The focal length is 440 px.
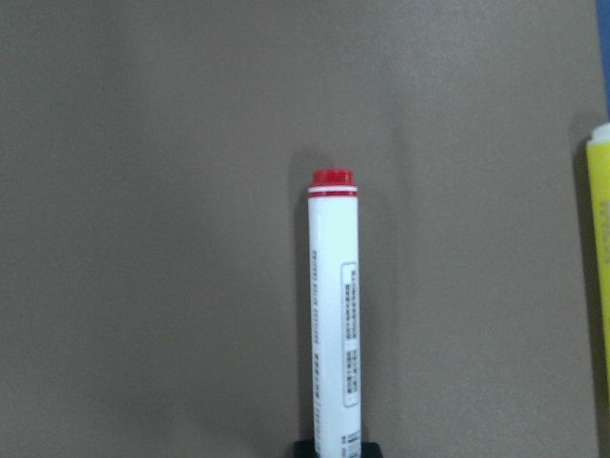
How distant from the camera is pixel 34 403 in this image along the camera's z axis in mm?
150

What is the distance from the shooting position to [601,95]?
153mm

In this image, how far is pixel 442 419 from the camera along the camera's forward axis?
0.510 feet

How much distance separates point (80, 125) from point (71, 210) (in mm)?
28

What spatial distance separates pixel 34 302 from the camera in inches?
5.85

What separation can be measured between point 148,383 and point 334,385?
2.55 inches

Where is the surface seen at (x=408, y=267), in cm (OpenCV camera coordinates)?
(3.6, 1.3, 15.2)

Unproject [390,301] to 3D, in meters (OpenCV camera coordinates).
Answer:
(0.029, 0.024, 0.153)

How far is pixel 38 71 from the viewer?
145 mm

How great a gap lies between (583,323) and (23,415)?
19.7 centimetres

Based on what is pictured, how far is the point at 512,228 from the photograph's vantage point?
0.503ft

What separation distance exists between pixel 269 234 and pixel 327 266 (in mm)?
28

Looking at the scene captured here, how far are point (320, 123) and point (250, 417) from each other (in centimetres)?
10.3

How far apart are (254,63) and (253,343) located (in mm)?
94

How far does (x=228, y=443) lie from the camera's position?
0.152 meters

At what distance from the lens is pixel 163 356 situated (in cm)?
15.1

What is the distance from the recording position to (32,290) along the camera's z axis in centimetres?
14.8

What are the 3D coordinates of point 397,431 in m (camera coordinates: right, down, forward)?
(0.032, 0.070, 0.155)
